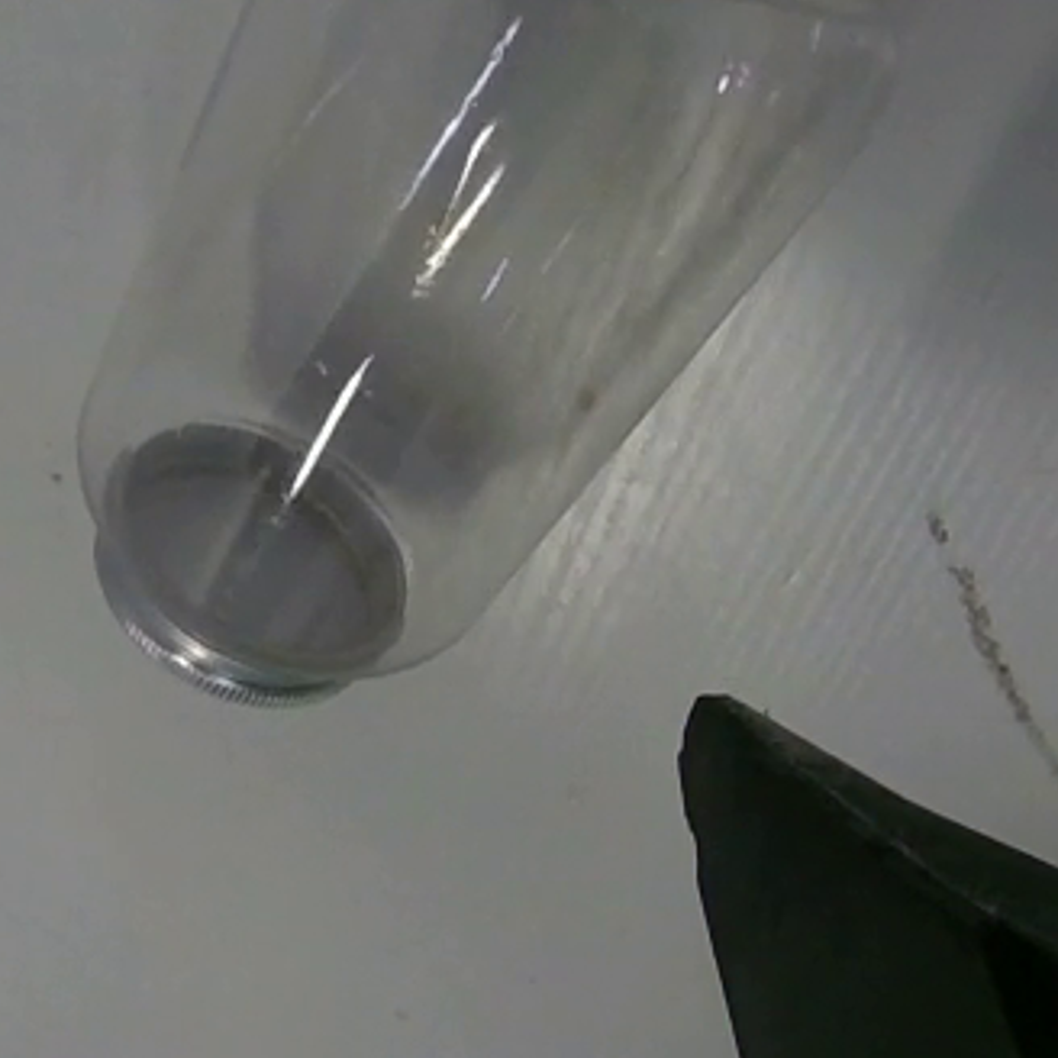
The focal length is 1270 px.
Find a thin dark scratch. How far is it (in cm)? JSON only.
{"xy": [962, 572], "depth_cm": 20.2}
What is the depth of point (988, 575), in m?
0.201
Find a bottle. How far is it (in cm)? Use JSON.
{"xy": [553, 69], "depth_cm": 18.8}
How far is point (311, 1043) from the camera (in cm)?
34.5
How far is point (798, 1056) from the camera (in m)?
0.106
